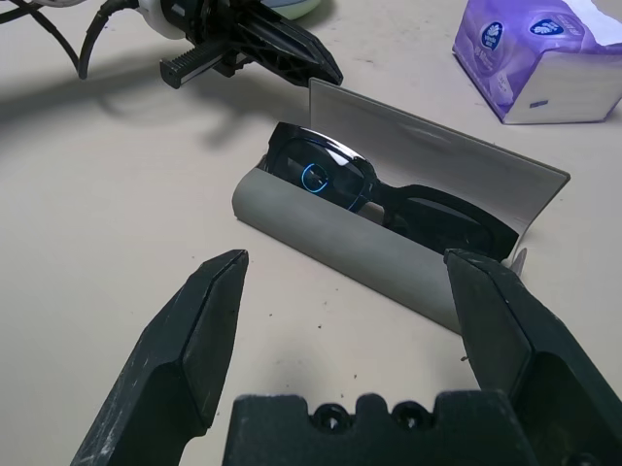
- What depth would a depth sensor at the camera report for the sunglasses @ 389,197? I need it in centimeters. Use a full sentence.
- The sunglasses @ 389,197 appears at a camera distance of 20.3 centimeters.
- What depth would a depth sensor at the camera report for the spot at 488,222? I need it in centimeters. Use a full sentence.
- The spot at 488,222 appears at a camera distance of 19.7 centimeters.
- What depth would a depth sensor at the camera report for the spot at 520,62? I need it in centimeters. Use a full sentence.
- The spot at 520,62 appears at a camera distance of 28.3 centimeters.
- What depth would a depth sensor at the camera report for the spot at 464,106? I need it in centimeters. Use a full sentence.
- The spot at 464,106 appears at a camera distance of 32.2 centimeters.
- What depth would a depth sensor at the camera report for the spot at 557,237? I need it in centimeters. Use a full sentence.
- The spot at 557,237 appears at a camera distance of 23.5 centimeters.
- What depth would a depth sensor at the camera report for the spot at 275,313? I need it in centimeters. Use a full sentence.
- The spot at 275,313 appears at a camera distance of 18.7 centimeters.
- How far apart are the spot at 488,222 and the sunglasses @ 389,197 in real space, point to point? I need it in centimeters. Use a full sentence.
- The distance from the spot at 488,222 to the sunglasses @ 389,197 is 5.2 centimeters.
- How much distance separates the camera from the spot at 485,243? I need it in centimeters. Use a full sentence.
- From the viewpoint of this photo, the spot at 485,243 is 19.4 centimeters away.
